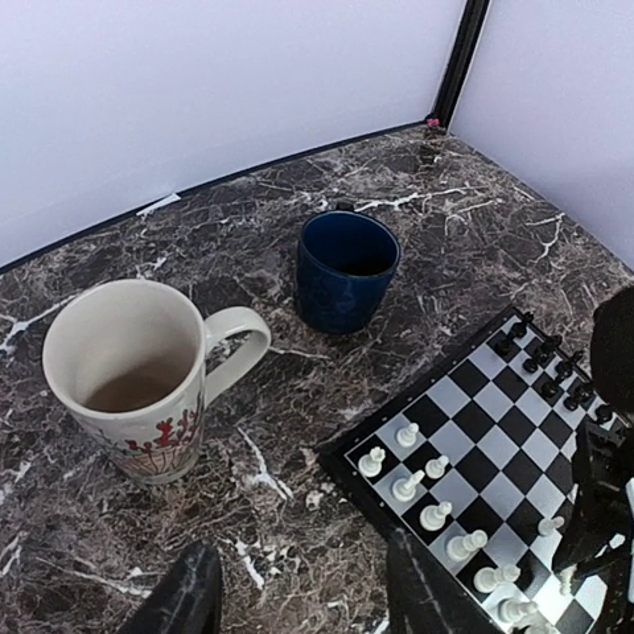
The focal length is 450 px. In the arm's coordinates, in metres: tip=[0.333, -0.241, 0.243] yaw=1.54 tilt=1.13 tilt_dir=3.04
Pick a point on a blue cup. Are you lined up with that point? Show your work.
Blue cup: at (348, 254)
Spot straight below the gripper: (254, 614)
Gap right in the image ≈ 0.076 m
Gap up in the image ≈ 0.315 m
Image right, in the arm's axes = (cos(yaw), sin(yaw)) = (cos(1.54), sin(1.54)) = (0.031, 1.000)
Image up, in the arm's axes = (-sin(yaw), cos(yaw)) = (-1.000, 0.031)
Move = gap right × image right + gap up × image up = 0.076 × (0.031, 1.000) + 0.315 × (-1.000, 0.031) = (-0.313, 0.086) m
Goal = tip + move = (0.333, -0.241) + (-0.313, 0.086) = (0.020, -0.155) m
Length of the move = √((-0.313)² + 0.086²) = 0.325 m
Lined up (within 0.02 m)? 0.325 ≥ 0.02, so no
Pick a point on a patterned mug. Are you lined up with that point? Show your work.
Patterned mug: at (127, 349)
Spot straight below the gripper: (254, 614)
Gap right in the image ≈ -0.097 m
Gap up in the image ≈ 0.157 m
Image right, in the arm's axes = (cos(yaw), sin(yaw)) = (cos(1.54), sin(1.54)) = (0.031, 1.000)
Image up, in the arm's axes = (-sin(yaw), cos(yaw)) = (-1.000, 0.031)
Move = gap right × image right + gap up × image up = -0.097 × (0.031, 1.000) + 0.157 × (-1.000, 0.031) = (-0.160, -0.092) m
Goal = tip + move = (0.333, -0.241) + (-0.160, -0.092) = (0.173, -0.333) m
Length of the move = √((-0.160)² + (-0.092)²) = 0.185 m
Lined up (within 0.02 m)? 0.185 ≥ 0.02, so no
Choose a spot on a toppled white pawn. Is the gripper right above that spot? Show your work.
Toppled white pawn: at (465, 547)
Spot straight below the gripper: (254, 614)
Gap right in the image ≈ 0.143 m
Gap up in the image ≈ 0.037 m
Image right, in the arm's axes = (cos(yaw), sin(yaw)) = (cos(1.54), sin(1.54)) = (0.031, 1.000)
Image up, in the arm's axes = (-sin(yaw), cos(yaw)) = (-1.000, 0.031)
Move = gap right × image right + gap up × image up = 0.143 × (0.031, 1.000) + 0.037 × (-1.000, 0.031) = (-0.033, 0.144) m
Goal = tip + move = (0.333, -0.241) + (-0.033, 0.144) = (0.300, -0.097) m
Length of the move = √((-0.033)² + 0.144²) = 0.148 m
Lined up (within 0.02 m)? 0.148 ≥ 0.02, so no
